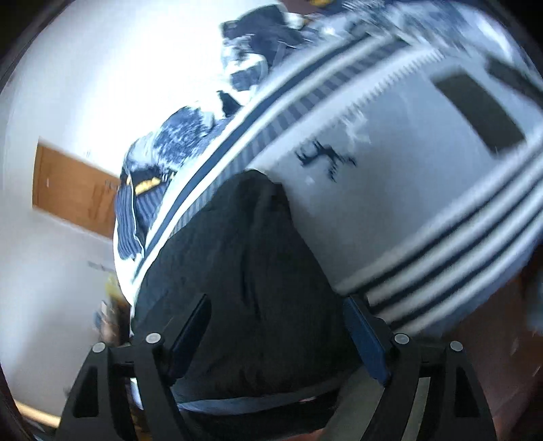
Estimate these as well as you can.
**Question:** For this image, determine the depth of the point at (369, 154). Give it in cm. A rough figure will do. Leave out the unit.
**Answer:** 24

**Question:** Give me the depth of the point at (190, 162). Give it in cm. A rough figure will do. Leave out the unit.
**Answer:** 80

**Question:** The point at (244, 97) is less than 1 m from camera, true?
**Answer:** yes

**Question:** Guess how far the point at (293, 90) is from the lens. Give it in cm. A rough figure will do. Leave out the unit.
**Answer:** 43

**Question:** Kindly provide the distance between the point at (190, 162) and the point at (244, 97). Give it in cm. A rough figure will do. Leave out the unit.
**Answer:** 36

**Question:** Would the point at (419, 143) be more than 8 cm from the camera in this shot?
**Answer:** yes

